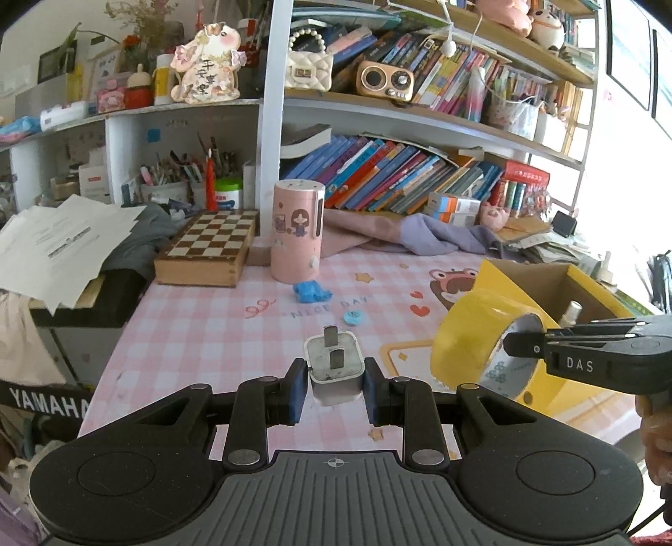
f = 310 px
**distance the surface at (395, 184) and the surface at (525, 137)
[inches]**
15.4in

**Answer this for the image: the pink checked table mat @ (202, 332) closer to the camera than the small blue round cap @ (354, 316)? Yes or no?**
yes

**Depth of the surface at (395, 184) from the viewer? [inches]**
30.5in

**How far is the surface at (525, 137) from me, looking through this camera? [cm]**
65.4cm

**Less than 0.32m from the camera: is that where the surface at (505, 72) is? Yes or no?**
no

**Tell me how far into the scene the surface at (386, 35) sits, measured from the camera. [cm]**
55.8cm

